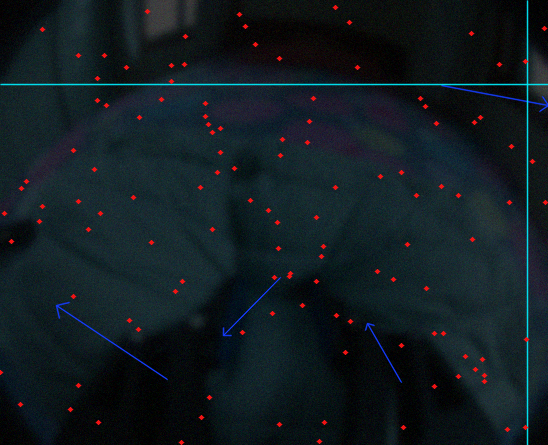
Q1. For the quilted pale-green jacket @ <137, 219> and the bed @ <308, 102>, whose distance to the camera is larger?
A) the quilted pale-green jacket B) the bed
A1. B) the bed

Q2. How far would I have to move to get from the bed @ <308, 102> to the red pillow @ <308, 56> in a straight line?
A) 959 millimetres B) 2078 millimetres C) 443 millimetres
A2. A) 959 millimetres

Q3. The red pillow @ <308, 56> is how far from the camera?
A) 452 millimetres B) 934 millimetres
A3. B) 934 millimetres

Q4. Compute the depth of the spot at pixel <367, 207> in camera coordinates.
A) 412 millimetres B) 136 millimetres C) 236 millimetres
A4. B) 136 millimetres

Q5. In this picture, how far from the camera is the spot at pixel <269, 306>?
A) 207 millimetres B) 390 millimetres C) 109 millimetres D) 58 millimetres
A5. C) 109 millimetres

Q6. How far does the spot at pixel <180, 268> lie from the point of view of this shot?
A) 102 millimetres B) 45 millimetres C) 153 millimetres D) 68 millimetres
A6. A) 102 millimetres

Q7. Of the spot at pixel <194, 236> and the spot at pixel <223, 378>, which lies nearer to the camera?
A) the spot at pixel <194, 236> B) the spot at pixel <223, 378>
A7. B) the spot at pixel <223, 378>

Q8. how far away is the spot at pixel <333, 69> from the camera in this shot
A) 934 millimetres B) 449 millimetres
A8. A) 934 millimetres

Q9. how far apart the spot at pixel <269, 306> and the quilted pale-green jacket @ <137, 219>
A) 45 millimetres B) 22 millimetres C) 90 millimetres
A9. C) 90 millimetres

